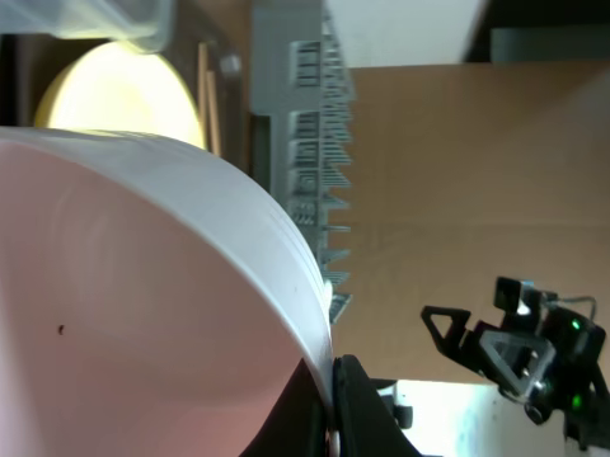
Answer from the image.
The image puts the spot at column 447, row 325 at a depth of 541 mm.
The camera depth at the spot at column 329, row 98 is 812 mm.
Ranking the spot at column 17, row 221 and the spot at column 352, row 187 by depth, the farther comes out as the spot at column 352, row 187.
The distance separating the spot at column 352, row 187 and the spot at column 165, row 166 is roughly 1006 mm.
